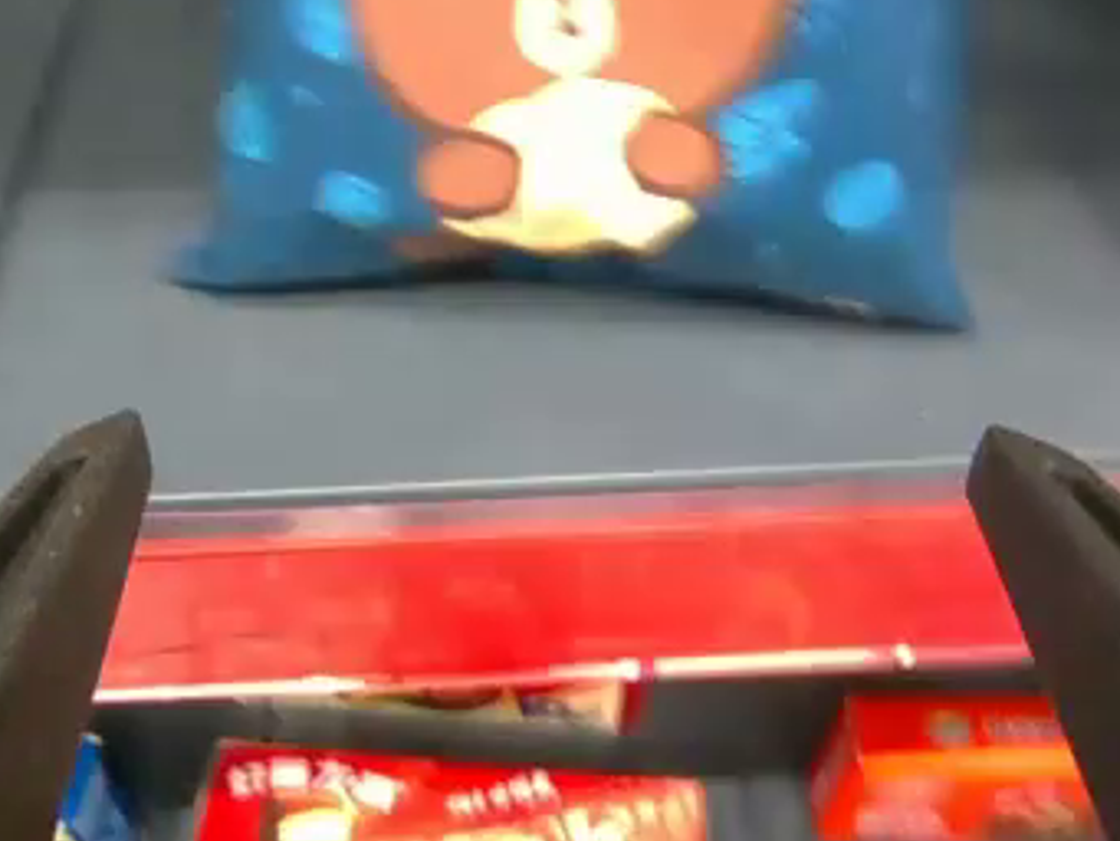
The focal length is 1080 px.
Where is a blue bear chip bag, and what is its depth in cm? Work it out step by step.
Position in the image: (573, 87)
Opposite edges: (224, 87), (959, 111)
Span in pixels = √((959 − 224)² + (111 − 87)²) = 735 px
True span ≈ 16.6 cm
Distance from the camera = focal length × true span ÷ span in pixels = 1080 × 16.6 ÷ 735 = 24.4 cm
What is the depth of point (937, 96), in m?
0.238
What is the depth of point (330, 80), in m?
0.229
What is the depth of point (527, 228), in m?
0.249
